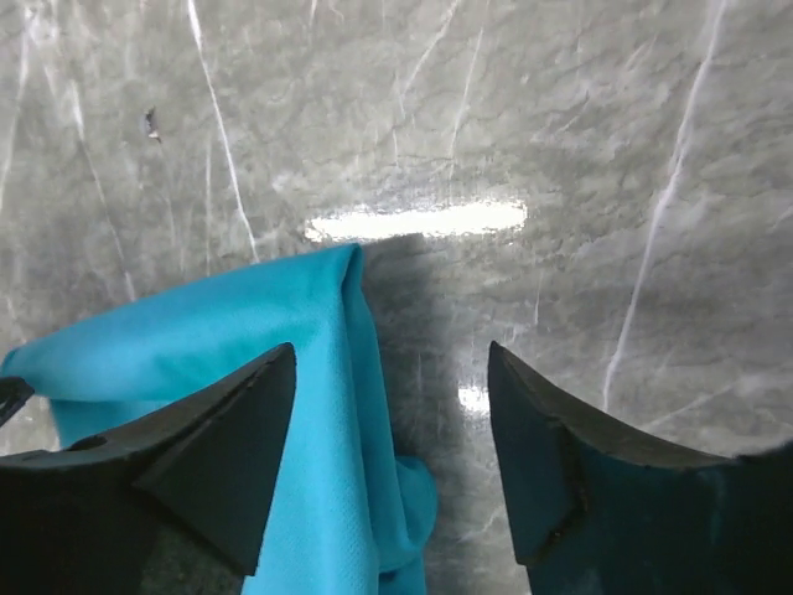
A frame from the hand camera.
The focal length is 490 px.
Input: Is the teal cloth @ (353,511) sitting left or right of the fingertips?
Output: Left.
Input: How much distance separates the camera from the teal cloth?
Output: 0.166 m.
